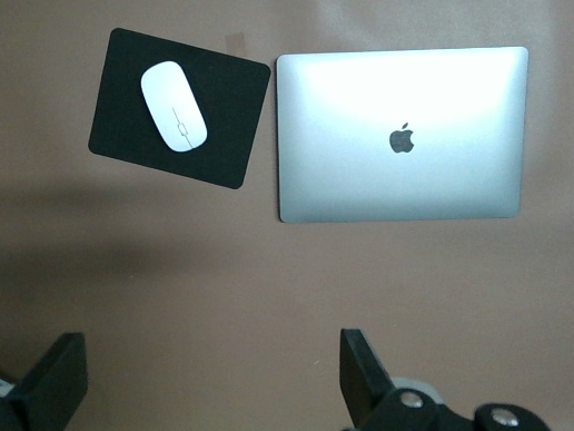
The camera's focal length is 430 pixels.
Q1. What's the range from the camera to the silver-grey laptop? (Unit: millimeters) Use a full sentence.
A1. Relative to the camera, the silver-grey laptop sits at a depth of 534 millimetres.

Q2. how wide would u say the silver-grey laptop is
(Unit: millimeters) Use a full sentence.
A2. Edge to edge, the silver-grey laptop spans 208 millimetres.

Q3. Okay, and how long is the silver-grey laptop? (Unit: millimeters) Use a full sentence.
A3. A ruler laid along the silver-grey laptop would read about 303 millimetres.

